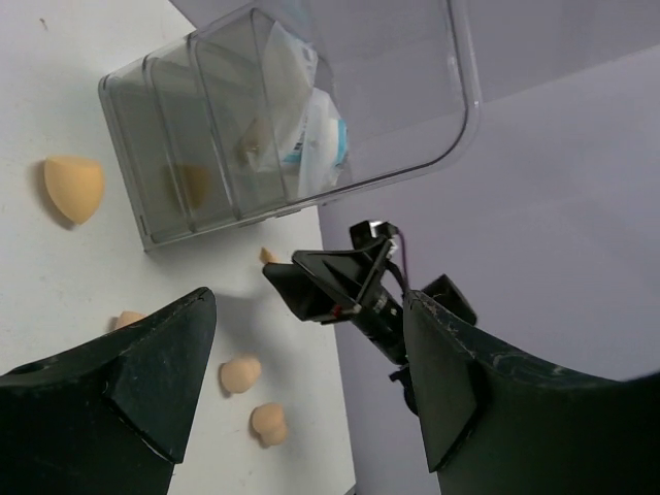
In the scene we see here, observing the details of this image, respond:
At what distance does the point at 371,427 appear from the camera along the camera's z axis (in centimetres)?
79.9

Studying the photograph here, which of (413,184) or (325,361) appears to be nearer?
(325,361)

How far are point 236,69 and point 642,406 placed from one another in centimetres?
35.7

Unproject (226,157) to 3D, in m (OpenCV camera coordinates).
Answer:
(-0.084, -0.083, 0.355)

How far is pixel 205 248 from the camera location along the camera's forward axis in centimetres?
48.5

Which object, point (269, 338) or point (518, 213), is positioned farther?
point (518, 213)

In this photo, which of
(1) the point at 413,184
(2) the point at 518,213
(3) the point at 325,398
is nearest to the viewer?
(3) the point at 325,398

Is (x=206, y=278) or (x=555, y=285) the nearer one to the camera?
(x=206, y=278)

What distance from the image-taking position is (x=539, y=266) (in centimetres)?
74.0

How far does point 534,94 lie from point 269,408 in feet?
2.536

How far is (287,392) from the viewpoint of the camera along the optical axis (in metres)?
0.588

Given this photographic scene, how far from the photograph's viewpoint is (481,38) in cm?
65.6

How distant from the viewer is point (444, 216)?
2.724 ft

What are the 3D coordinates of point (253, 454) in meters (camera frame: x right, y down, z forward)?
(-0.082, 0.242, 0.480)

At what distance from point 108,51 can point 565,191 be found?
75.7cm

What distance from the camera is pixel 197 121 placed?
0.356 metres

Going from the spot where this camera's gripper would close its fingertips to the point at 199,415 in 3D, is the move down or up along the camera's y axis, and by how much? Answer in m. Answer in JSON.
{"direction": "down", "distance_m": 0.151}

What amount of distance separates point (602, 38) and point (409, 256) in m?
0.507

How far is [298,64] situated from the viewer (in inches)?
15.17

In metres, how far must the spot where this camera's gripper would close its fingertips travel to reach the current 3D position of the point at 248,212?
0.222

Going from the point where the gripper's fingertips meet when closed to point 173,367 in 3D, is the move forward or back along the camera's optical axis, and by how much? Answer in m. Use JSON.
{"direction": "back", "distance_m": 0.040}

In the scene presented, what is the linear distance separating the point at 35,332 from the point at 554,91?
914mm

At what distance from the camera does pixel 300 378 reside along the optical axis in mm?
636

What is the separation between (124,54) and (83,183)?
19.8 centimetres

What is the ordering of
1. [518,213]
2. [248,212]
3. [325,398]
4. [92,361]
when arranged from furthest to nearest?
[518,213]
[325,398]
[248,212]
[92,361]

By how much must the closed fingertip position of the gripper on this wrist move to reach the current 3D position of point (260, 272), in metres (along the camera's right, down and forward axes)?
(-0.085, 0.014, 0.442)

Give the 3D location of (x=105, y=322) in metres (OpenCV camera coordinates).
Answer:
(-0.182, 0.059, 0.337)
